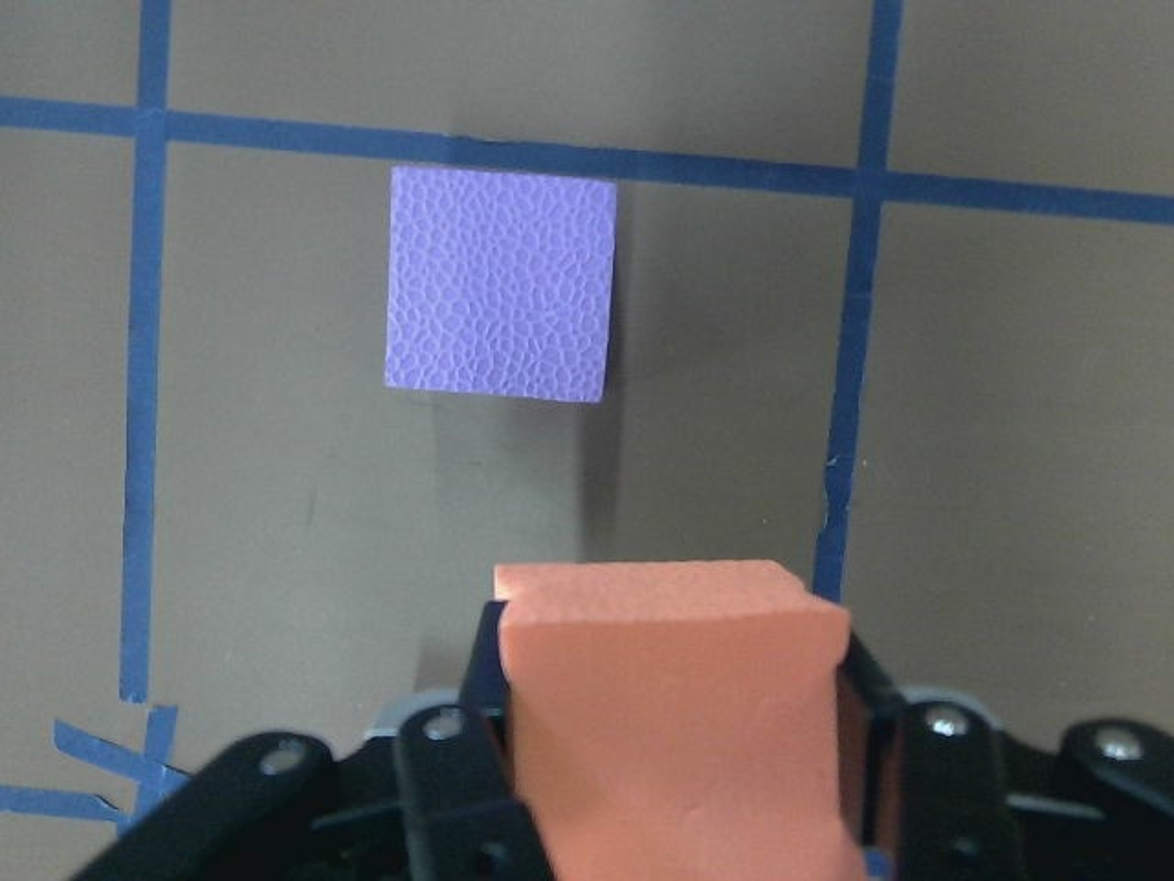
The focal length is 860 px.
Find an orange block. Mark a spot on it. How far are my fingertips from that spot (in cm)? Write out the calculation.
Where the fingertips would meet: pixel (663, 646), depth ≈ 15.9 cm
Orange block: pixel (674, 683), depth ≈ 13.1 cm
Forward = object depth - fingertip depth = 13.1 - 15.9 = -2.8 cm
Right of the fingertips ≈ 0.0 cm
Down from the fingertips ≈ -0.1 cm
Total distance = √(forward² + right² + down²) = √((-2.8)² + 0.0² + (-0.1)²) = 2.8 cm
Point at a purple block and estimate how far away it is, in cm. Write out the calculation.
Position in the image: (499, 301)
Edge pixels: (490, 394), (505, 172)
Size in the image = √((505 - 490)² + (394 - 172)²) = 223 px
Real size ≈ 5.9 cm
Distance from the camera = focal length · real size / size in the image = 860 · 5.9 / 223 = 22.8 cm
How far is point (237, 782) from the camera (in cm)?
9.9
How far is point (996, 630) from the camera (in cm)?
30.6
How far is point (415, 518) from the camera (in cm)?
29.8
